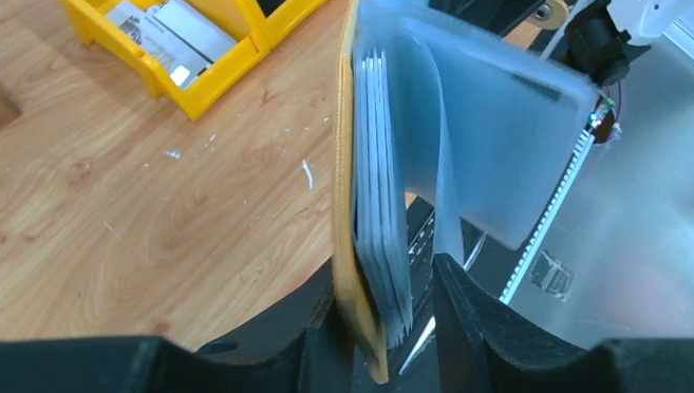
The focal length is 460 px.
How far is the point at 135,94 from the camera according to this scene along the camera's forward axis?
49.7 cm

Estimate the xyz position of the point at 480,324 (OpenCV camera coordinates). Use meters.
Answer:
(0.025, 0.024, 0.084)

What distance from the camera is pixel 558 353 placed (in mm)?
68

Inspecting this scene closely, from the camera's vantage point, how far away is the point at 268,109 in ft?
1.72

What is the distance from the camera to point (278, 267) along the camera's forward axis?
0.47m

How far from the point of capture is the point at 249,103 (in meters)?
0.52

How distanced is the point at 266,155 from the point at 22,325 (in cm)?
26.0

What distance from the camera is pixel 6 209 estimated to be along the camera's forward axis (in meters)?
0.44

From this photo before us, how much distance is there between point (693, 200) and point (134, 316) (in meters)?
0.73

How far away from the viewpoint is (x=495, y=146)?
12.4cm

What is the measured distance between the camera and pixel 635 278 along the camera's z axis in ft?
1.81

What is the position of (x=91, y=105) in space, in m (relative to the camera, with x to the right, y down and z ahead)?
(-0.255, -0.092, 0.485)

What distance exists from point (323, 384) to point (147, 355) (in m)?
0.06

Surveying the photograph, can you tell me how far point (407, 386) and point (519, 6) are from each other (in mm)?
383

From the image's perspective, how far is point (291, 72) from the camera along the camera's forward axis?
0.54m

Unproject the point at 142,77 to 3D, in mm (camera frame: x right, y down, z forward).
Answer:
(-199, -116, 469)

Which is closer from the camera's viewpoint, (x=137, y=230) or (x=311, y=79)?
(x=137, y=230)

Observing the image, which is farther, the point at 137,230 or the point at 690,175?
the point at 690,175

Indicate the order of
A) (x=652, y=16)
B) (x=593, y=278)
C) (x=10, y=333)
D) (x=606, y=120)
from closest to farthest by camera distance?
1. (x=10, y=333)
2. (x=652, y=16)
3. (x=593, y=278)
4. (x=606, y=120)

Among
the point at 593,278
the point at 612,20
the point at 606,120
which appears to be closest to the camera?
the point at 612,20

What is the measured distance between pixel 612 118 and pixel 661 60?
187mm

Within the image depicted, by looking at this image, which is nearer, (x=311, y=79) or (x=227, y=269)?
(x=227, y=269)

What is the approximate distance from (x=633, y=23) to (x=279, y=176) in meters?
0.42
